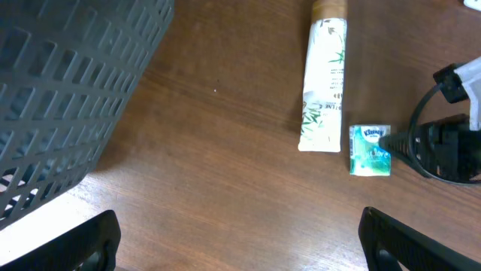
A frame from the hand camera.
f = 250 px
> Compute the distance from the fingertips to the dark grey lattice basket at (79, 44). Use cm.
Around 20.1 centimeters to the dark grey lattice basket.
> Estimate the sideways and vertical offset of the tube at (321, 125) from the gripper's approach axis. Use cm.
Shift 11.2 centimeters right and 6.5 centimeters down.
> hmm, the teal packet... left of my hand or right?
From what I can see, right.
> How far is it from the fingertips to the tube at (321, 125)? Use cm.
27.5 centimeters.
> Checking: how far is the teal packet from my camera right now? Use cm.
It's about 36.3 centimeters away.
